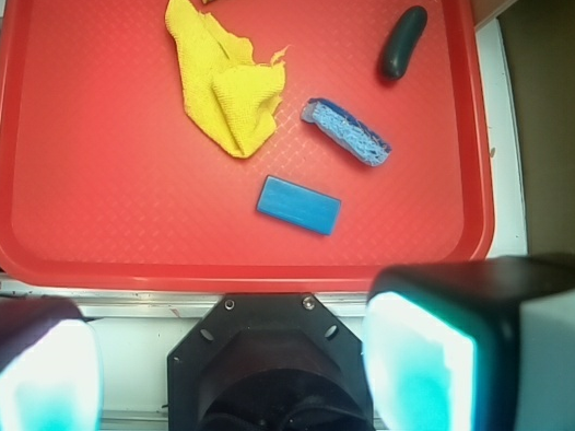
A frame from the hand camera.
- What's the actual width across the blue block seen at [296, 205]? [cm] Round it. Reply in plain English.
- For the blue block seen at [296, 205], the width is 3 centimeters.
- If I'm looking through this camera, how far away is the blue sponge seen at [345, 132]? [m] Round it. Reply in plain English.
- The camera is separated from the blue sponge seen at [345, 132] by 0.28 meters.
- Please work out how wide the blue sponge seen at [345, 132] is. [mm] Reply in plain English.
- The real-world width of the blue sponge seen at [345, 132] is close to 23 millimeters.
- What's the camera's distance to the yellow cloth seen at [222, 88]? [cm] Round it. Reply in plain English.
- The distance between the lens and the yellow cloth seen at [222, 88] is 26 centimeters.
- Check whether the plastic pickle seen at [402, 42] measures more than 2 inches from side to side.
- No.
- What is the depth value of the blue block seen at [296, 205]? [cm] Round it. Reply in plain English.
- Seen from the camera, the blue block seen at [296, 205] lies at a depth of 28 centimeters.
